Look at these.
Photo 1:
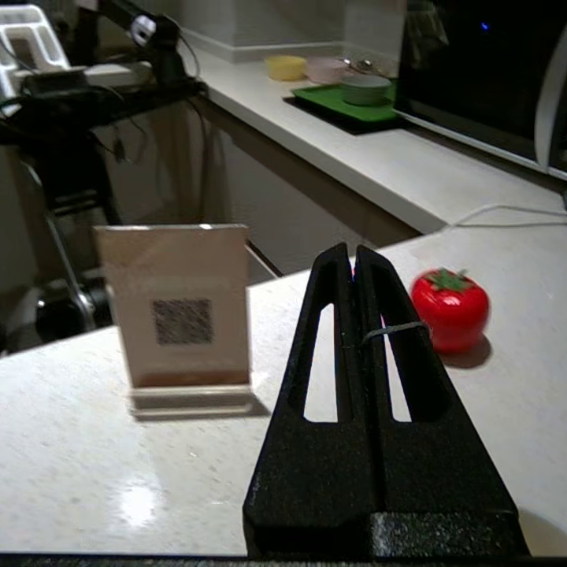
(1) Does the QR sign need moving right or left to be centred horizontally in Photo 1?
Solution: right
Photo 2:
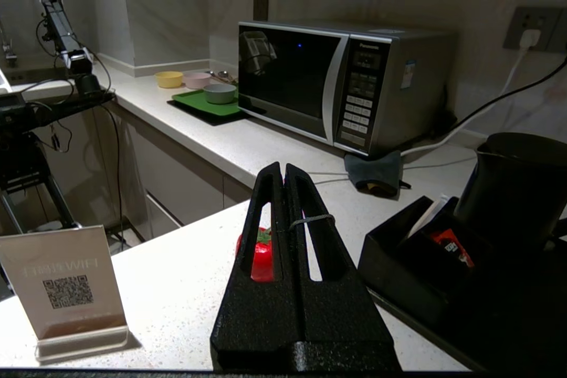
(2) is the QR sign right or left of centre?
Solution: left
